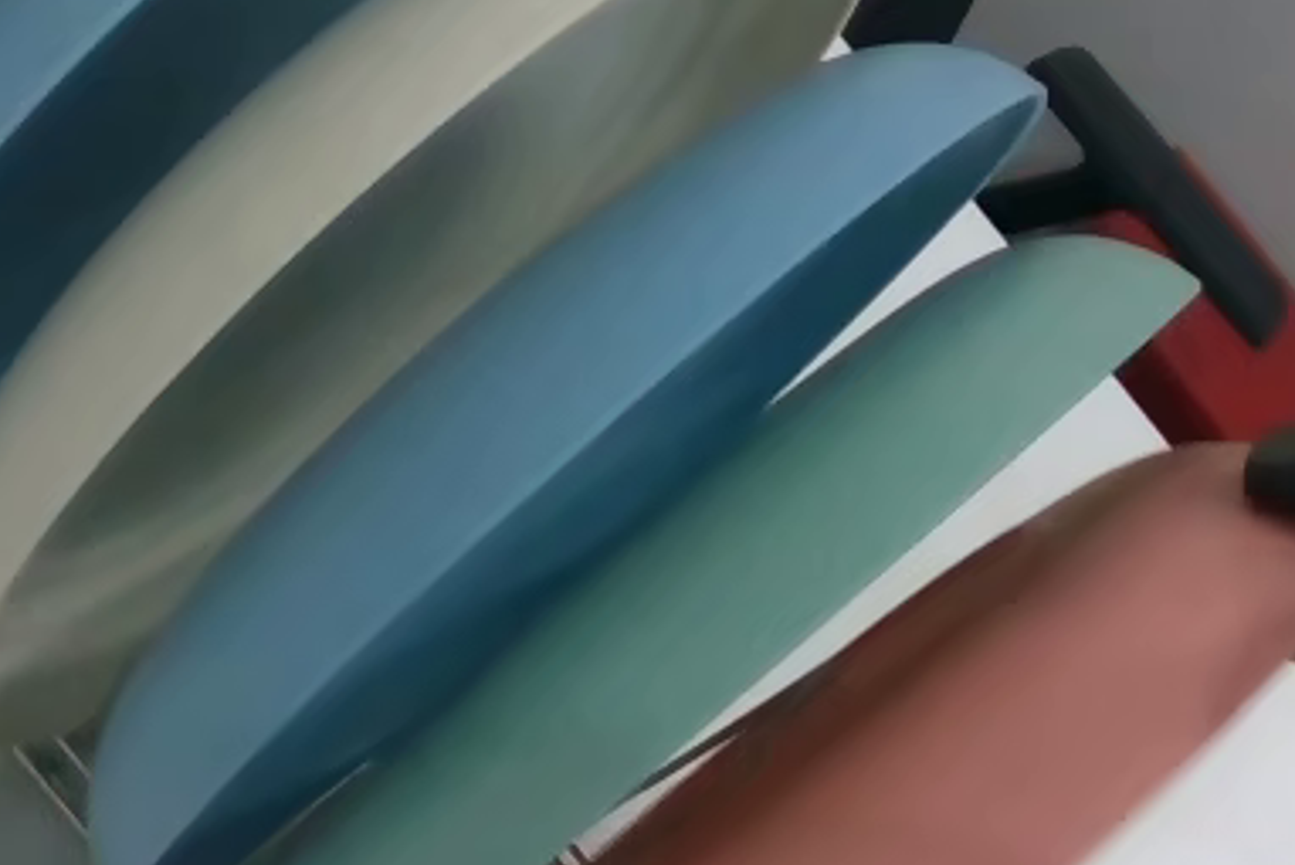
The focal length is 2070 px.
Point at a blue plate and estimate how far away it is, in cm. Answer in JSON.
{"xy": [639, 347], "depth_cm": 26.6}
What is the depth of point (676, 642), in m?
0.273
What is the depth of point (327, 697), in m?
0.283
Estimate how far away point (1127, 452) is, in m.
0.785
